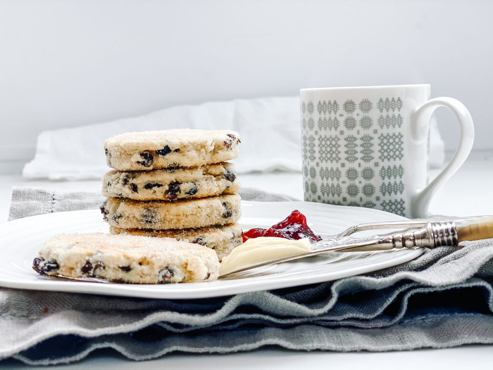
1. Measure the width of the stack of welsh cakes located at (174, 186) from the image. (in cm)
Somewhere near 6.8cm.
2. Guess how far the sugar-coated welsh cake located at (126, 259) is from the lens. (in cm)
The camera is 40.5cm from the sugar-coated welsh cake located at (126, 259).
3. Give the true size of the sugar-coated welsh cake located at (126, 259) along its longest axis. (in cm)
7.8cm end to end.
